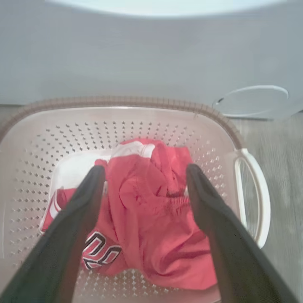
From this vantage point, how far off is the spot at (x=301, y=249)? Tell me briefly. 41 cm.
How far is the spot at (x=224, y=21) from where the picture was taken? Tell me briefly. Roughly 20 cm from the viewpoint.
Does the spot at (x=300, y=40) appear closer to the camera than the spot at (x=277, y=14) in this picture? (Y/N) N
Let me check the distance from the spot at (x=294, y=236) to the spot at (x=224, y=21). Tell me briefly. Looks like 43 cm.
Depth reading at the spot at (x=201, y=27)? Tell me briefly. Roughly 21 cm.
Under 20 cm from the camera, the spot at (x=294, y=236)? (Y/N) N
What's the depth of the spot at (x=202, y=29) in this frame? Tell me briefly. 21 cm or so.
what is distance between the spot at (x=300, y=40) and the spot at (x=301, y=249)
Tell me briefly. Approximately 40 cm.
